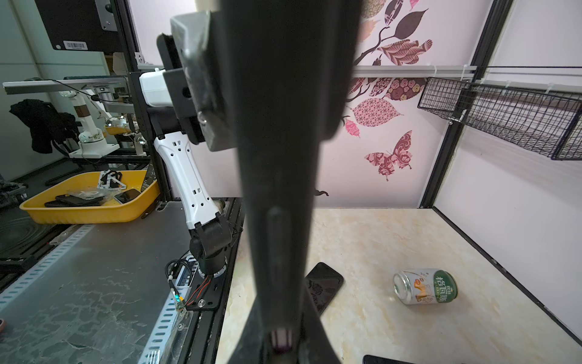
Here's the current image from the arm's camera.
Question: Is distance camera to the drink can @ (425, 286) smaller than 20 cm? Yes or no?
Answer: No.

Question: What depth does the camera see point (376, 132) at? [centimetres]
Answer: Close to 72.0 cm.

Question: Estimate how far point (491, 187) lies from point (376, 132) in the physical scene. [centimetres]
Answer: 35.9 cm or so.

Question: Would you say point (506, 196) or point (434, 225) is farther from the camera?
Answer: That's point (434, 225).

